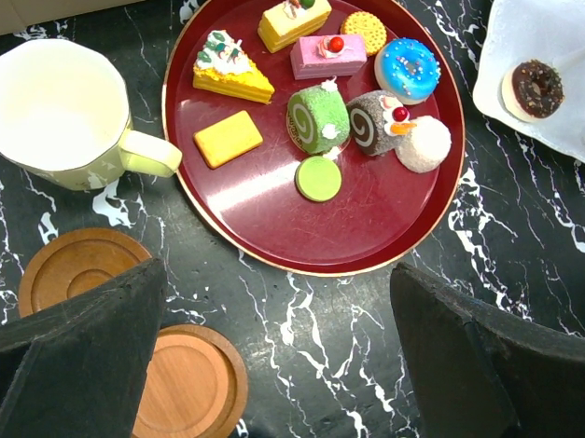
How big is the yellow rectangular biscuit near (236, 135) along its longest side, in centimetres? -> about 5.5 centimeters
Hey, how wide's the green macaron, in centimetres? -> about 4.4 centimeters
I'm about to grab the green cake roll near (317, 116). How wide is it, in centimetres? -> about 5.7 centimeters
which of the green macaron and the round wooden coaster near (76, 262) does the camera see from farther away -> the green macaron
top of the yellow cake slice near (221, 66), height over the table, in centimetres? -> about 4.7 centimeters
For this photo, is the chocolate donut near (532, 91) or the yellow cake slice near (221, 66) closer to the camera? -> the yellow cake slice
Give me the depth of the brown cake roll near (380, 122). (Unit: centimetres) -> about 36.4 centimeters
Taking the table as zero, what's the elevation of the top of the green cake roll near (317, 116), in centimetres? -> about 5.1 centimeters
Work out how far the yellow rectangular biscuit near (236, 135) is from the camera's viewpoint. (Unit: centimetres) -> about 36.9 centimeters
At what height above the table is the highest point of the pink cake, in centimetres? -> about 5.0 centimeters
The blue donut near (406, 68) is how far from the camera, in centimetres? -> about 39.9 centimeters
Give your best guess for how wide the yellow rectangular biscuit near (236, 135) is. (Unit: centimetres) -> about 3.5 centimeters
